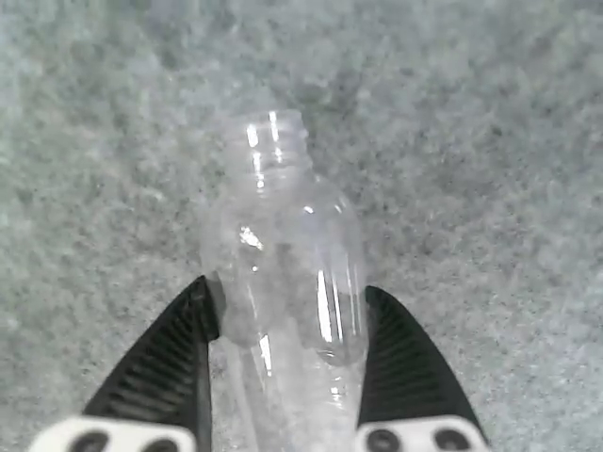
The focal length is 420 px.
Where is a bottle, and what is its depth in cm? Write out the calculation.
Pixel: (284, 261)
Edge pixels: (209, 286), (364, 278)
Apparent span = sqrt((364 - 209)^2 + (286 - 278)^2) = 155 px
Actual span ≈ 4.7 cm
Distance = focal length * actual span / apparent span = 420 * 4.7 / 155 = 12.7 cm
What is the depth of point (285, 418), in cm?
14.9
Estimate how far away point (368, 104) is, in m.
0.12
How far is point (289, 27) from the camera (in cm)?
10.7
